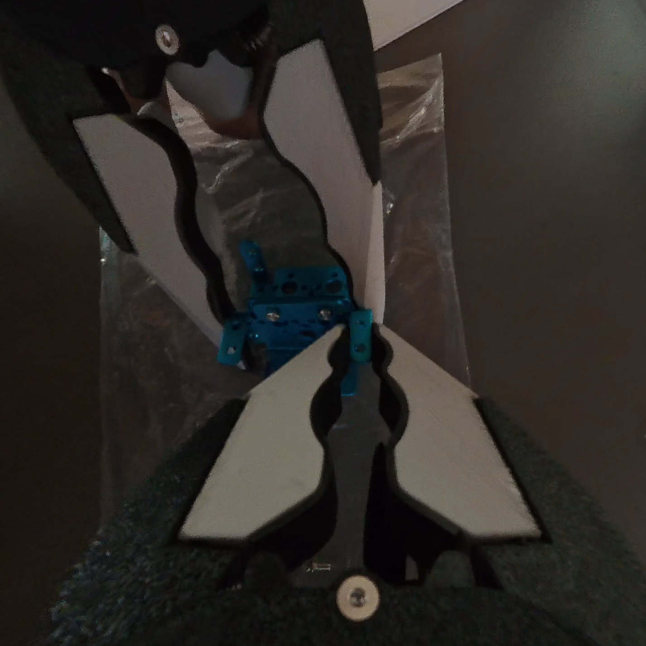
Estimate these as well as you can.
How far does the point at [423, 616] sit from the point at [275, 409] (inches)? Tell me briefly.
2.2 inches or so.
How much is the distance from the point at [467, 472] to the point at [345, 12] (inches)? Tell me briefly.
About 4.7 inches apart.
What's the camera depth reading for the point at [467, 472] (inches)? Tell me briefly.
Somewhere near 2.7 inches.
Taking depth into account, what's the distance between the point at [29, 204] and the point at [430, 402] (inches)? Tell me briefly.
9.2 inches
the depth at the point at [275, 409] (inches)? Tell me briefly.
Maybe 3.6 inches.
